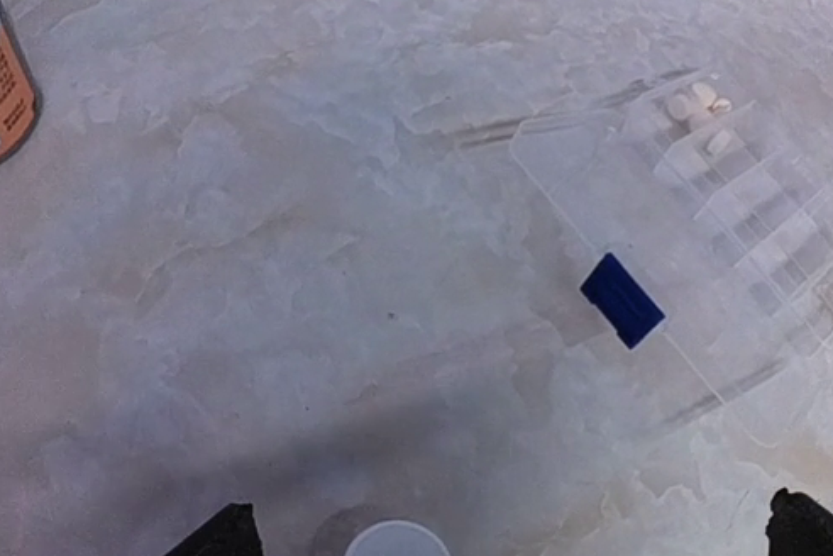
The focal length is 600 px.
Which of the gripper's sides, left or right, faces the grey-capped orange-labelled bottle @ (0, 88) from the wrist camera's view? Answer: Left
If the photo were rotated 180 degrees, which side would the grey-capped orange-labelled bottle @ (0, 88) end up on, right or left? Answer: Right
